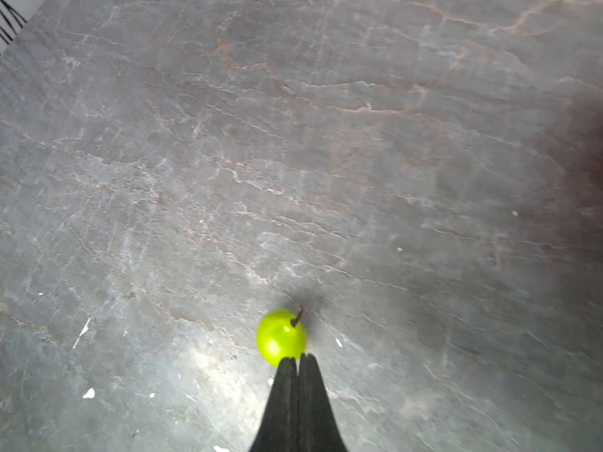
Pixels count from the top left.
What distance separates the surface at (148, 71) from the camera? Maybe 25.0 centimeters.
Please compute the straight-line distance between the surface at (87, 115) and the surface at (148, 71). About 7.6 centimeters, straight-line.
I'm trying to figure out if the surface at (338, 137) or the surface at (424, 339) is closer to the camera. Which? That's the surface at (424, 339).
What's the camera depth reading for the surface at (37, 371)? Somewhere near 20.8 centimeters.
